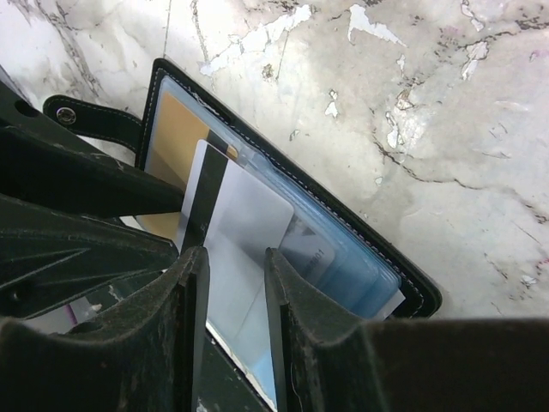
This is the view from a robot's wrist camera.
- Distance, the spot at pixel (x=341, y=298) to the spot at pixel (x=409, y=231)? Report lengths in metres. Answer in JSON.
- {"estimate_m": 0.035}
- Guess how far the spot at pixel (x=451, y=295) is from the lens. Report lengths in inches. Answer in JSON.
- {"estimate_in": 4.6}
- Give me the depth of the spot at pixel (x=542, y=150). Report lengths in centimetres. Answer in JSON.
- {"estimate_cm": 9.3}
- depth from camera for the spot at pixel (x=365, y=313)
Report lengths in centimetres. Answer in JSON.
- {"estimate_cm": 13.1}
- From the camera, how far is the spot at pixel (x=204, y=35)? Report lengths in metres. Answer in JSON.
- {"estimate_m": 0.155}
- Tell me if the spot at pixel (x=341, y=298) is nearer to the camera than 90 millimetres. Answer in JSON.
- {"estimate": false}
